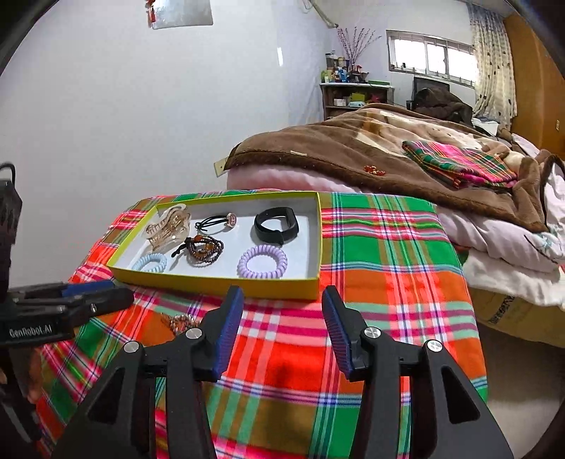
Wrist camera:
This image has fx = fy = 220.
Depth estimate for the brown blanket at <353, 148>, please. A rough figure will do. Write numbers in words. Five hundred thirty-five millimetres.
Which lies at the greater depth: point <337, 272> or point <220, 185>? Point <220, 185>.
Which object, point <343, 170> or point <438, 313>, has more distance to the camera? Point <343, 170>.
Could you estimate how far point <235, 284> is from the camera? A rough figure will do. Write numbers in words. One hundred ninety-three millimetres.
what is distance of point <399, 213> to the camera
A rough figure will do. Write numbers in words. Two hundred seventy-nine millimetres.
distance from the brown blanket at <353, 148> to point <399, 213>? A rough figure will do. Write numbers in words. Three hundred thirty-one millimetres.
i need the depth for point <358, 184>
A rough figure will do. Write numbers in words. Four hundred nineteen millimetres.
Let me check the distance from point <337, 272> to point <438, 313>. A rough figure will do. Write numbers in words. One hundred fifteen millimetres.
